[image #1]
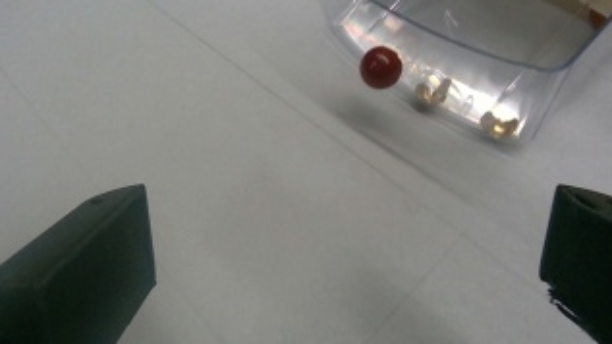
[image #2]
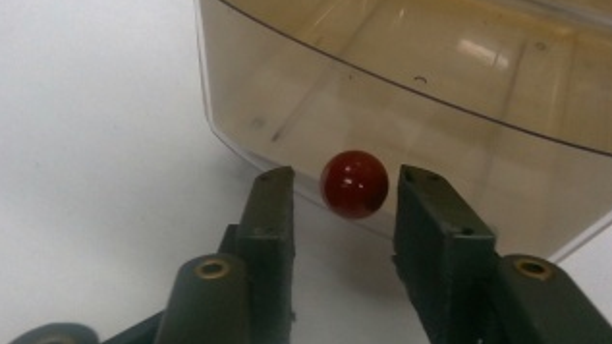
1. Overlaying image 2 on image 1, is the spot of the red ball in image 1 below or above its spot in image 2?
above
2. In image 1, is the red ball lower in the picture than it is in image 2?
no
